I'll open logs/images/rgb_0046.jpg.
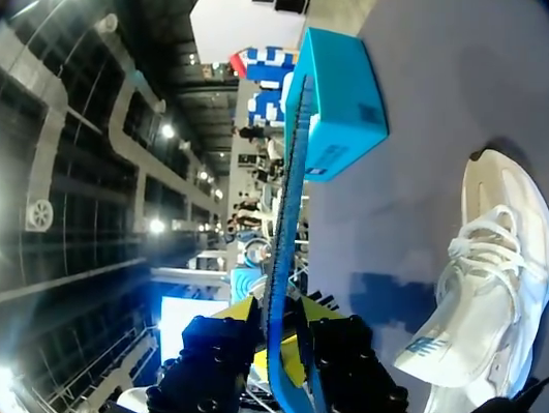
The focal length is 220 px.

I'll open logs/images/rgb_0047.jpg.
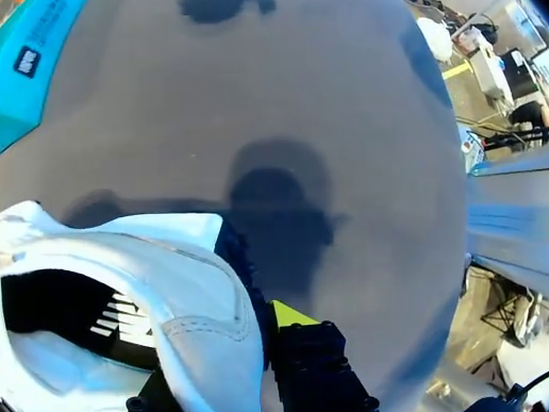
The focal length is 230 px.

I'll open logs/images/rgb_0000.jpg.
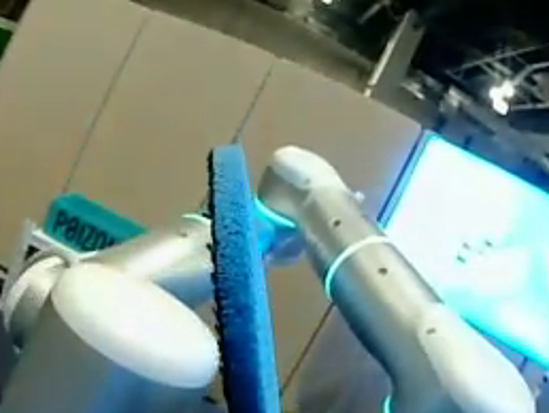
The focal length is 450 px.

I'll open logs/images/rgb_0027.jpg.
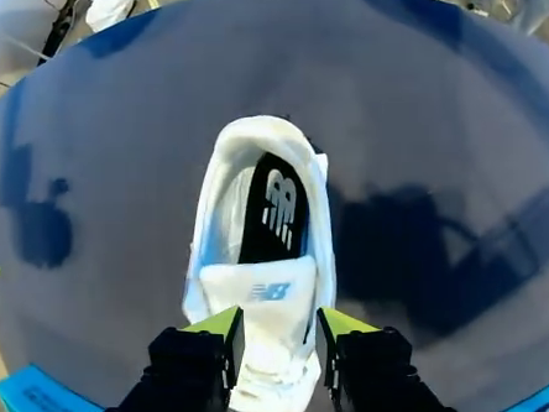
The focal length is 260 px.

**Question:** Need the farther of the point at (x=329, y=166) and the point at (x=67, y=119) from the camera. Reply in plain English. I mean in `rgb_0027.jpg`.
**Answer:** The point at (x=67, y=119) is the farther one.

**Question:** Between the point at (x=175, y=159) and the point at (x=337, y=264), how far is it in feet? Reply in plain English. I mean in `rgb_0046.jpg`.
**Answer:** Estimated: 26.3 feet.

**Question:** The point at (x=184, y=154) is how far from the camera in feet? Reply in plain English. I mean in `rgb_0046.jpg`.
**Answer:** Roughly 24.3 feet from the viewpoint.

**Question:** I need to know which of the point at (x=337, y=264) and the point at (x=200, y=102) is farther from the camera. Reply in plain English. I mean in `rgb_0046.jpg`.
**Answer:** The point at (x=200, y=102) lies farther out.

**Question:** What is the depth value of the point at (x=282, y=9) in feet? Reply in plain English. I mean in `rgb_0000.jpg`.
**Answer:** Around 22.6 feet.

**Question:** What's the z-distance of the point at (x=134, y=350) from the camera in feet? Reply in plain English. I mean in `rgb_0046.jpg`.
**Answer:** Looks like 15.3 feet.

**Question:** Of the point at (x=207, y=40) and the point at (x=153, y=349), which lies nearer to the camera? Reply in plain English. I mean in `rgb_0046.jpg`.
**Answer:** Looks like the point at (x=207, y=40).

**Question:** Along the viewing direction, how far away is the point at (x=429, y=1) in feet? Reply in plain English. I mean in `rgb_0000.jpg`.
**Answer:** 17.5 feet or so.

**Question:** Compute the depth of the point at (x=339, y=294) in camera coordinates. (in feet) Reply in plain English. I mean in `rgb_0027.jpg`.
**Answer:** 0.8 feet from the camera.

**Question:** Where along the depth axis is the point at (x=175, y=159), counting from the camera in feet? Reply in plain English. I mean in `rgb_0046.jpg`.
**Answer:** I'd say 24.2 feet.

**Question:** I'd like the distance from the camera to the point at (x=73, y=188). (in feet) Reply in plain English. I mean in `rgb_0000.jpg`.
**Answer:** About 7.7 feet.

